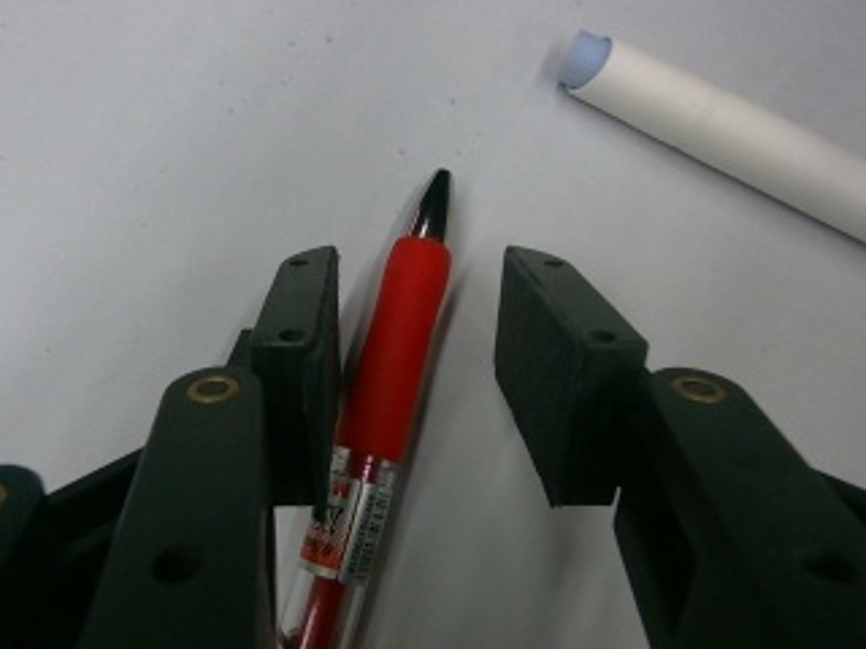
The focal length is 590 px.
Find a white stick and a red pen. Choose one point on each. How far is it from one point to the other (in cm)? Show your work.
White stick: at (859, 196), depth ~ 10.5 cm
Red pen: at (372, 439), depth ~ 9.3 cm
Gap in the image plane ~ 9.7 cm
Depth gap = 10.5 - 9.3 = 1.2 cm
Straight-line distance = sqrt(gap in the image plane**2 + depth gap**2) = sqrt(9.7**2 + 1.2**2) = 9.8 cm
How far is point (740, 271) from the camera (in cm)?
11.2
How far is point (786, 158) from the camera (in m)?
0.106
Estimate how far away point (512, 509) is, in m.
0.101
